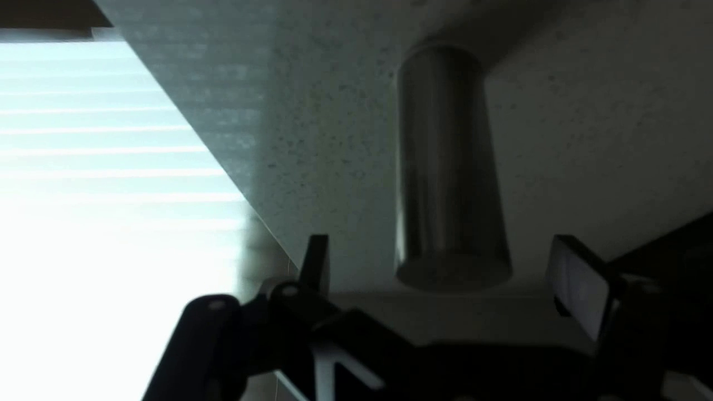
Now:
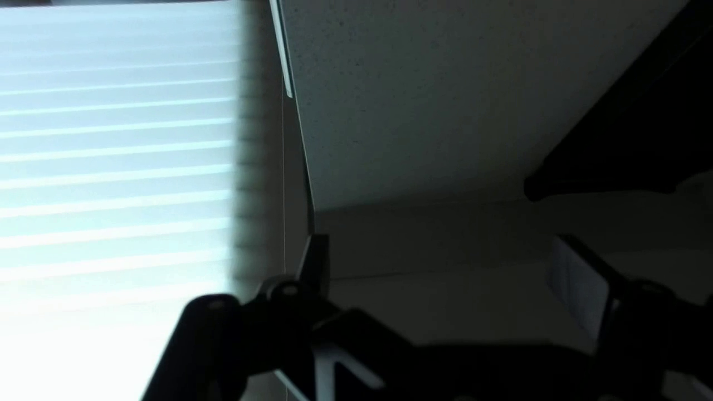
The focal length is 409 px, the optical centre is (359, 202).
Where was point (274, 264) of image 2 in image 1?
hidden
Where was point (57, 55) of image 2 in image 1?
[90, 94]
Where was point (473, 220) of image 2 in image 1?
[493, 319]
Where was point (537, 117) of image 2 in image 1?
hidden
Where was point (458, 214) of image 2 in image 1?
[475, 309]
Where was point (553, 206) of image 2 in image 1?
hidden
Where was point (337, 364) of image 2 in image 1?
on the gripper
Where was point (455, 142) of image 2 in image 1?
hidden
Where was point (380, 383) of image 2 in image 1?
on the gripper
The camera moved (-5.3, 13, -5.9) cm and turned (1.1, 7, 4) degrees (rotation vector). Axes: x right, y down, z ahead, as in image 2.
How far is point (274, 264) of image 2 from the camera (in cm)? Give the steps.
In image 1: hidden, so can't triangulate
Estimated depth ≈ 68.0 cm
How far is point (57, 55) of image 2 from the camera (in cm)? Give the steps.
In image 1: (90, 94)
Lens distortion: small
Without the rotation = (90, 94) rotated by (-1.1, -7, -4) degrees = (6, 115)
Parallax in y = 115 − 55 = 60 px
Pixels from centre = 115 − 202 = -87 px
Depth = (focal length × move down − pixels from centre × move ahead) / parallax = (409 × 13 − (-87) × (-5.9)) / 60 = (5317 − 513.3) / 60 = 4803.7 / 60 = 80.1 cm
